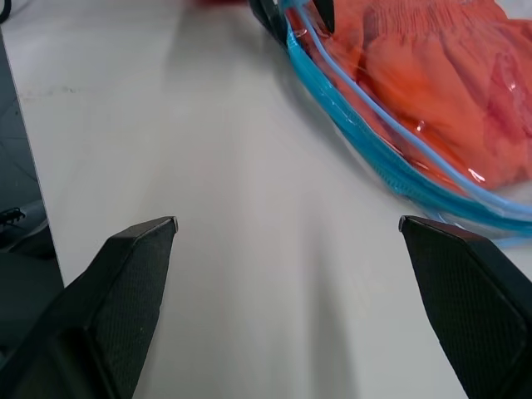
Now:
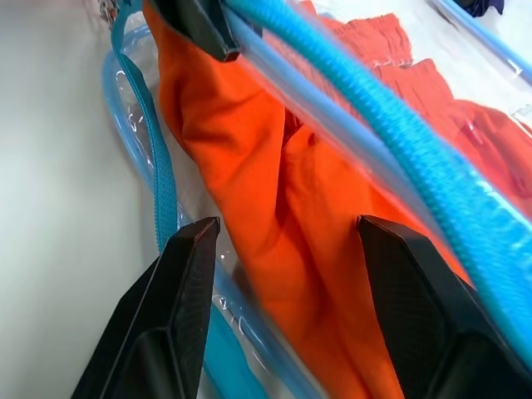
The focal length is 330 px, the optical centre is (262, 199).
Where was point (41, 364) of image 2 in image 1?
[285, 170]
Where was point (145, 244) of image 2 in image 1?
[314, 122]
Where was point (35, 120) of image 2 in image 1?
[238, 80]
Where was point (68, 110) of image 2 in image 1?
[251, 72]
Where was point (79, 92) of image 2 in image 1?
[253, 63]
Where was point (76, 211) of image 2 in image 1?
[275, 114]
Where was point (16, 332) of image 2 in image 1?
[269, 160]
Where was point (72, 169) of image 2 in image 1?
[265, 98]
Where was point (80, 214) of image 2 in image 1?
[277, 115]
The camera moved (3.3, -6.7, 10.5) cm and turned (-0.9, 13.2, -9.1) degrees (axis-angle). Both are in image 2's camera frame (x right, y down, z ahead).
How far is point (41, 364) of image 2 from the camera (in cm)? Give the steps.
Match in image 1: (285, 170)
Lens distortion: small
Without the rotation = (285, 170) rotated by (0.9, -13.2, 9.1) degrees = (214, 162)
Disparity in y = 162 - 364 = -202 px
Pixels from centre = 162 - 199 = -37 px
Depth = (focal length * move down - pixels from centre * move ahead) / disparity = (330 * (-6.7) - (-37) * 10.5) / (-202) = (-2211 - (-388.5)) / (-202) = -1822.5 / (-202) = 9.0 cm
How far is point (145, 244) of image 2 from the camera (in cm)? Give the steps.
Match in image 1: (314, 122)
Lens distortion: small
Without the rotation = (314, 122) rotated by (0.9, -13.2, 9.1) degrees = (250, 121)
Disparity in y = 121 - 244 = -123 px
Pixels from centre = 121 - 199 = -78 px
Depth = (focal length * move down - pixels from centre * move ahead) / disparity = (330 * (-6.7) - (-78) * 10.5) / (-123) = (-2211 - (-819)) / (-123) = -1392 / (-123) = 11.3 cm
